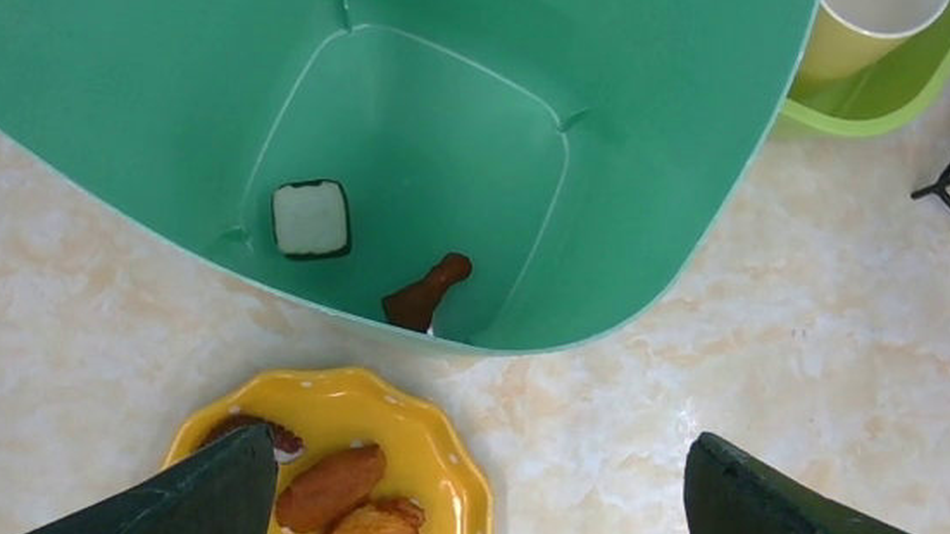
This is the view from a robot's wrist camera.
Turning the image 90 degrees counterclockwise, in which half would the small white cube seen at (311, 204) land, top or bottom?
bottom
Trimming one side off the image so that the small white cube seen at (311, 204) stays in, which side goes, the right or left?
right
